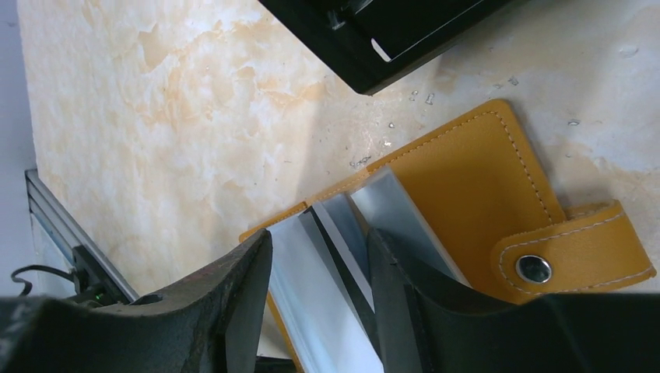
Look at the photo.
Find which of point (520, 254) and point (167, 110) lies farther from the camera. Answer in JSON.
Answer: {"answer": "point (167, 110)"}
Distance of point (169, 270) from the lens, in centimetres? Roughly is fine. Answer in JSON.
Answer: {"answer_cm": 29}
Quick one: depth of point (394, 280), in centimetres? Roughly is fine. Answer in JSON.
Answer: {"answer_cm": 9}
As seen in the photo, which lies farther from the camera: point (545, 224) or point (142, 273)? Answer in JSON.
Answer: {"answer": "point (142, 273)"}
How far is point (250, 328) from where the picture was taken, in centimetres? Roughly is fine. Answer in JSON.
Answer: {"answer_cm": 10}
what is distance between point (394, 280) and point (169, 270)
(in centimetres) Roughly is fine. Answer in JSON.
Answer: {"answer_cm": 25}
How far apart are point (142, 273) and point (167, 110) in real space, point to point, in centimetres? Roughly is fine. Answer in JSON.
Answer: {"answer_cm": 17}
